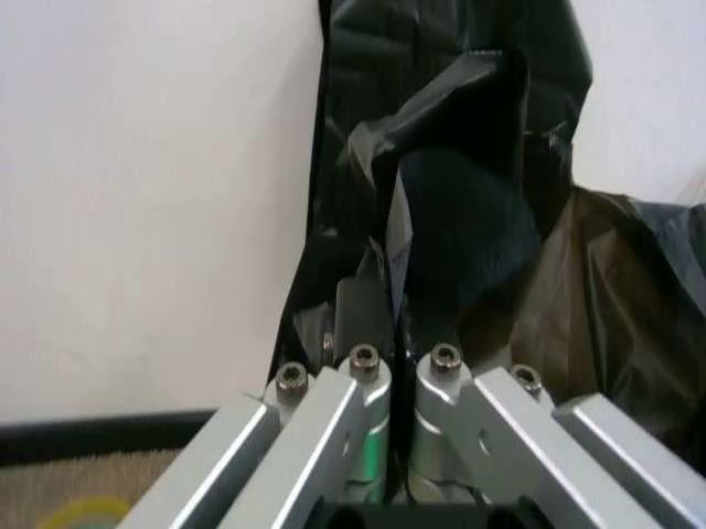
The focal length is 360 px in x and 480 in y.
* **point (x=166, y=402) z-depth:** 47.6 cm
* **distance camera to point (x=117, y=497):** 44.5 cm
* **spatial distance point (x=307, y=55) to point (x=132, y=327):** 31.1 cm
* **dist point (x=634, y=185) to point (x=261, y=371):** 59.4 cm
* **Euclidean distance point (x=166, y=402) to point (x=663, y=82):** 74.7 cm
* **point (x=132, y=327) or point (x=634, y=185) nearer camera:** point (x=132, y=327)
* **distance from camera to point (x=261, y=371):** 49.9 cm
* **point (x=663, y=82) depth from viewpoint:** 48.4 cm
